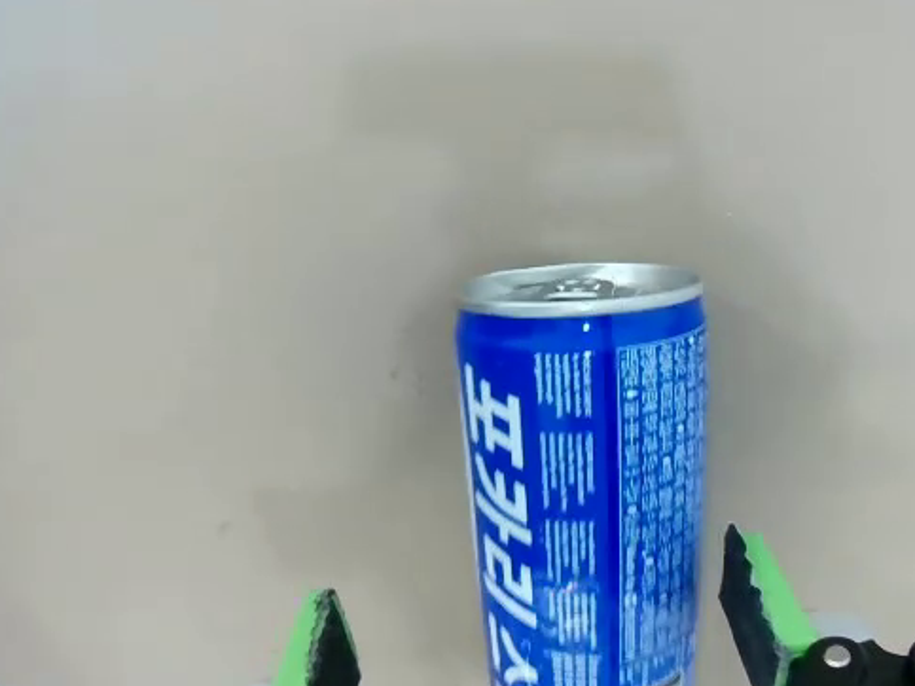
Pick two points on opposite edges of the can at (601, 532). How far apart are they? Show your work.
True size: about 4.7 cm
Endpoints: (473, 543), (700, 524)
Apparent size = sqrt((700 - 473)^2 + (543 - 524)^2) = 228 px
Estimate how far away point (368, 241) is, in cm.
16.3
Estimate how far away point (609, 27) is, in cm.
14.2
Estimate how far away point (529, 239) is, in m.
0.160
